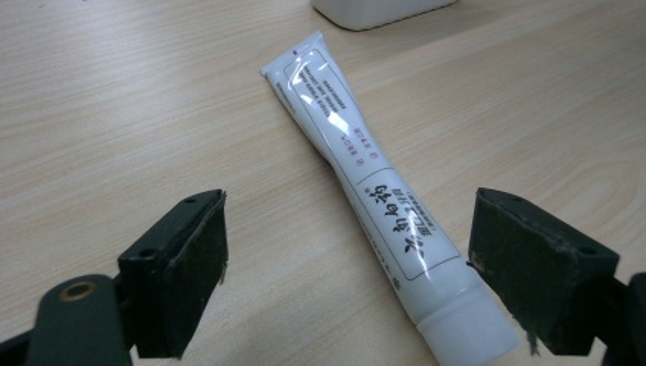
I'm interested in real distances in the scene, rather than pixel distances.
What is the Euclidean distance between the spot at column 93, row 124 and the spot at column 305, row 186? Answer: 124 millimeters.
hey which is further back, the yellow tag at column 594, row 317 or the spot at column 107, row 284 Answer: I can't answer that: there isn't a yellow tag in the photo.
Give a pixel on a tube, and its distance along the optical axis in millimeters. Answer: column 374, row 200, 131 millimeters
